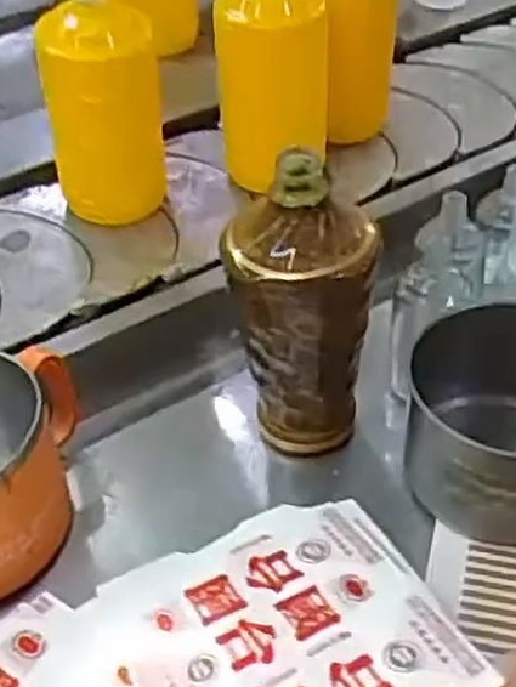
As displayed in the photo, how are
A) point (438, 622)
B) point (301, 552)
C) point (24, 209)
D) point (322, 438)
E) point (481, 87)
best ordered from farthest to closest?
point (481, 87) > point (24, 209) > point (322, 438) > point (301, 552) > point (438, 622)

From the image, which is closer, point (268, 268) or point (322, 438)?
point (268, 268)

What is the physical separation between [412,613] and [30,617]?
21.2 centimetres

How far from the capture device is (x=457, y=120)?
0.922 meters

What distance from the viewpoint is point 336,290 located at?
51.5 centimetres

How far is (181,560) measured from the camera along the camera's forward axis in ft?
1.779

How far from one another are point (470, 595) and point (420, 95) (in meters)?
0.571

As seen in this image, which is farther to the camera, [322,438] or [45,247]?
[45,247]

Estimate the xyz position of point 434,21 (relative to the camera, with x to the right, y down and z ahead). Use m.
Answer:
(0.200, -0.365, 1.044)

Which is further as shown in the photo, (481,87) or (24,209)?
(481,87)

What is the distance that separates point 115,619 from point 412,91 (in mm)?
636

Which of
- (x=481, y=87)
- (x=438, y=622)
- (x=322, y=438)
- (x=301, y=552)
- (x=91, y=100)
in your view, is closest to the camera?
(x=438, y=622)

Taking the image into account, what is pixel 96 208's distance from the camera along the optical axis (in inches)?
30.38

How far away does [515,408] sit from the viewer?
25.12 inches

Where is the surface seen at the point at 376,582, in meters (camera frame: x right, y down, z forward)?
(0.066, 0.133, 0.506)

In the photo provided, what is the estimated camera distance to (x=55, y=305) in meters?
0.710

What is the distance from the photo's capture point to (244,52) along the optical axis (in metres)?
0.728

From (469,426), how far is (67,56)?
15.38 inches

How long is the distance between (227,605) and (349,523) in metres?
0.091

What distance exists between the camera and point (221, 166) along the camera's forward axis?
2.766 ft

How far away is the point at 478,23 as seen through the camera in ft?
3.421

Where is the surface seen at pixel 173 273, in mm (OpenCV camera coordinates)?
(-65, -54, 724)

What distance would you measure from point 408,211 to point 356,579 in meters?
0.366
